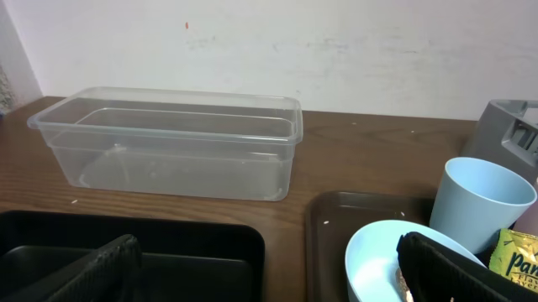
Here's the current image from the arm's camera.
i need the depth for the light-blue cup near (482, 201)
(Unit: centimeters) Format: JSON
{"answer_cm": 24.5}
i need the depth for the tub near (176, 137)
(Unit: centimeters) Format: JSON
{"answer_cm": 30.4}
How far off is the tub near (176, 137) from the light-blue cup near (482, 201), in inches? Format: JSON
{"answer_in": 12.2}
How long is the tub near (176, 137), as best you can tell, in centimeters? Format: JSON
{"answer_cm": 29.5}
